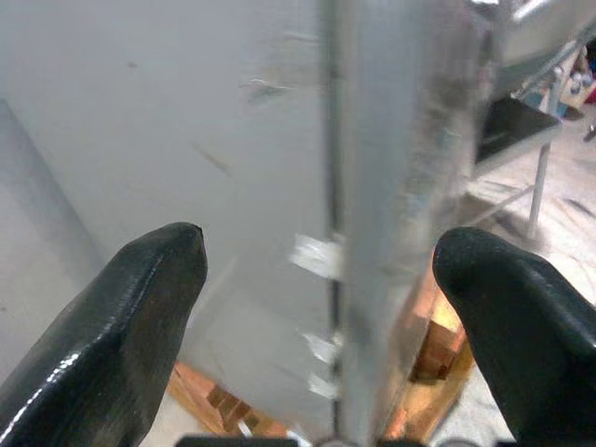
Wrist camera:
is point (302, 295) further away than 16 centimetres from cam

yes

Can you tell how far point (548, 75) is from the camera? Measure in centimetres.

approximately 93.6 centimetres

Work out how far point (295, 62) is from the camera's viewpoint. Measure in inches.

approximately 7.0 inches

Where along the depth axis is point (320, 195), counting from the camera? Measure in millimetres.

approximately 225 millimetres

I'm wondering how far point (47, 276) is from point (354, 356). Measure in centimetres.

approximately 52.0 centimetres

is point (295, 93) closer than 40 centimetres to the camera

yes

